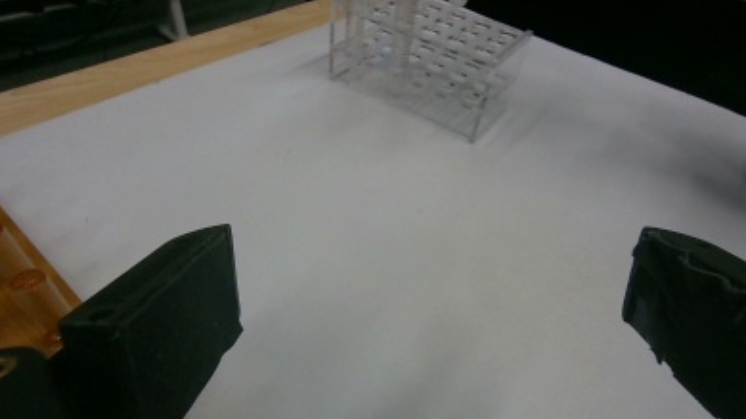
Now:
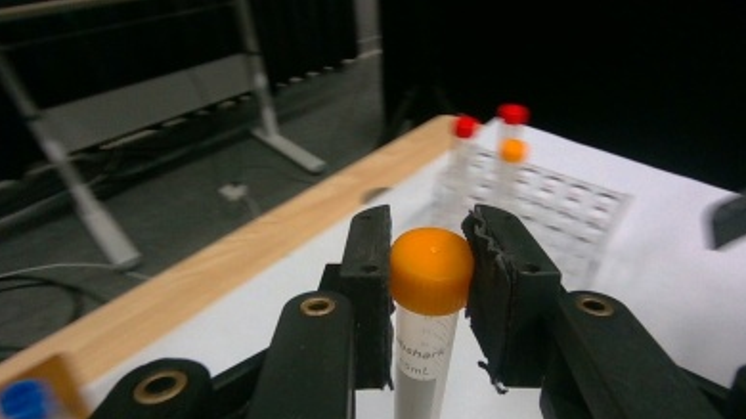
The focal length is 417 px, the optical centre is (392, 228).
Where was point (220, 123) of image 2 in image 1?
[119, 16]
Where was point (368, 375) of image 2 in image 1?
on the gripper
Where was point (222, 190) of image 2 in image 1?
hidden
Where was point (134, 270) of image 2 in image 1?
hidden
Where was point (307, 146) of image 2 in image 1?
hidden
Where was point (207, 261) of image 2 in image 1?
[58, 88]
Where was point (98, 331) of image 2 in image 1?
out of view
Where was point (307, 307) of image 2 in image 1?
on the gripper
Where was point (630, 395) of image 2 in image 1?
on the gripper
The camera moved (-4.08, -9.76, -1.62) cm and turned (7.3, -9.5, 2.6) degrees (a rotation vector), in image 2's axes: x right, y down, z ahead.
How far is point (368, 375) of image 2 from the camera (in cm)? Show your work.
Match in image 1: it moves with the camera, so can't triangulate
Estimated depth ≈ 8.0 cm
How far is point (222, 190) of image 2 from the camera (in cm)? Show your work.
Match in image 1: hidden, so can't triangulate
Estimated depth ≈ 157.6 cm
